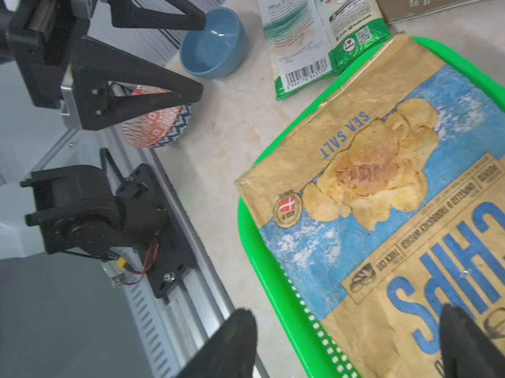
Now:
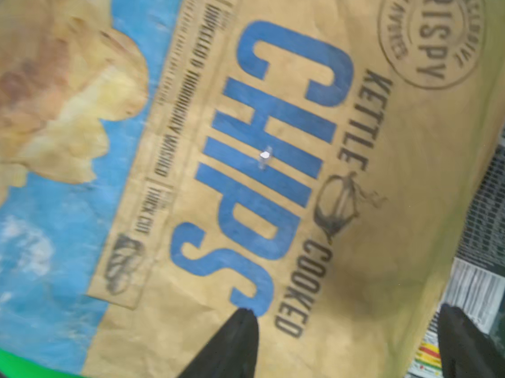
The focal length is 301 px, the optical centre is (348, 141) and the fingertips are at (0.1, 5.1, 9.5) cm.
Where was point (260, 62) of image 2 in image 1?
[484, 224]
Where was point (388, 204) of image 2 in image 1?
out of view
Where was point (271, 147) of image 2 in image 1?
[471, 269]
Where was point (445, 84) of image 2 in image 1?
out of view
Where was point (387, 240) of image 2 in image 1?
out of view
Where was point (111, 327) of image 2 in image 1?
[344, 307]
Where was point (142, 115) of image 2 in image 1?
[410, 214]
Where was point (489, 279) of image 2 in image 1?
out of view
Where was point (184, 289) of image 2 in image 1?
[385, 310]
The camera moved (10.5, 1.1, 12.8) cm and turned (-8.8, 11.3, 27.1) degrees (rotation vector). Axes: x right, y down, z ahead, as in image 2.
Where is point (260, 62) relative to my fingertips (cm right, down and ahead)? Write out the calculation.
Match in image 1: (484, 224)
Lens distortion: small
Corrected for the turn = (484, 224) rotated by (8.8, -11.3, -27.1) degrees = (428, 122)
Parallax in x = 428 - 260 = 168 px
Pixels from centre = 428 - 348 = 80 px
Depth = (focal length · move right - pixels from centre · move ahead) / parallax = (301 · 10.5 - 80 · 12.8) / 168 = (3160.5 - 1024) / 168 = 2136.5 / 168 = 12.7 cm
Right of the camera ≈ -3.7 cm
Down from the camera ≈ -3.1 cm
Offset = (right, down, depth) - fingertips = (-3.7, -3.1, 12.7) - (0.1, 5.1, 9.5) = (-3.8, -8.2, 3.2) cm
Between the fingers? no
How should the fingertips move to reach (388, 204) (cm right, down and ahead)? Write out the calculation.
Match in image 1: out of view, so can't triangulate
Depth ≈ 11.3 cm
Right of the camera ≈ 1.5 cm
Down from the camera ≈ 2.2 cm
Offset = (right, down, depth) - fingertips = (1.5, 2.2, 11.3) - (0.1, 5.1, 9.5) = (1.4, -2.9, 1.8) cm
Between the fingers? no
